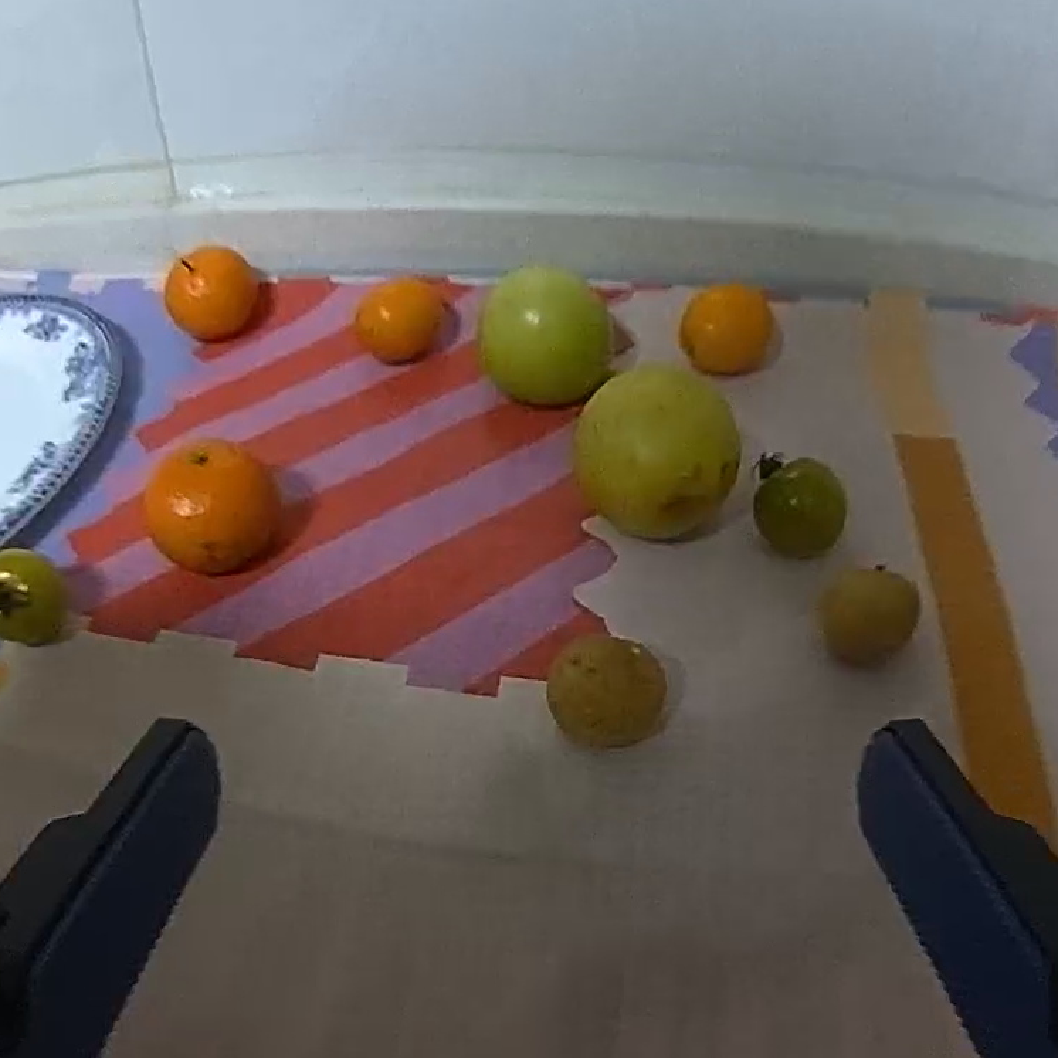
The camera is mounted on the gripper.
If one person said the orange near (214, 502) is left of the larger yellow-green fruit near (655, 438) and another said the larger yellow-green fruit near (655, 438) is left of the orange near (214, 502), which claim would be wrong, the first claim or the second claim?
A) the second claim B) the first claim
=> A) the second claim
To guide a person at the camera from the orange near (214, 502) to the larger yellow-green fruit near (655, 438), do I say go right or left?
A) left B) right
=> B) right
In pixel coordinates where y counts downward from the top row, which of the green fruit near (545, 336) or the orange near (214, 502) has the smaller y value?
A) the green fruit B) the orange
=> A) the green fruit
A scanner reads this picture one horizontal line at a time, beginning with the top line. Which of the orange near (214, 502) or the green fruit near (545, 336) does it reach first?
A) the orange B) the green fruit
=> B) the green fruit
